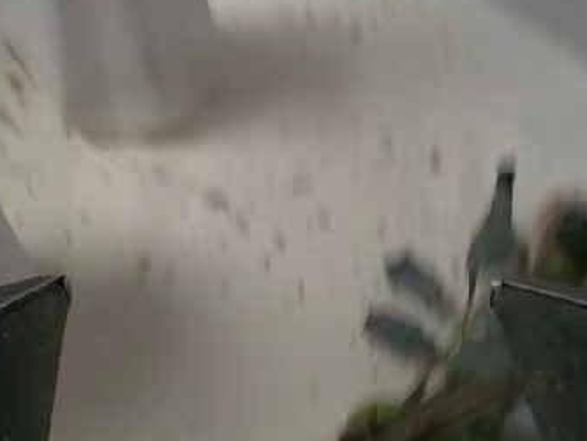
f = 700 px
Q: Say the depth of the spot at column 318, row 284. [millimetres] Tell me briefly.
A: From the viewpoint of this photo, the spot at column 318, row 284 is 252 mm away.
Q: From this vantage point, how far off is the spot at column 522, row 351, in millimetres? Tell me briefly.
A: The spot at column 522, row 351 has a depth from the camera of 102 mm.
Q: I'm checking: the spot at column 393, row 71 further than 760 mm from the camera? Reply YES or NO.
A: NO.
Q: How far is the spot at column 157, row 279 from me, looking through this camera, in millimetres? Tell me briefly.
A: Measured from the camera, the spot at column 157, row 279 is 250 mm away.
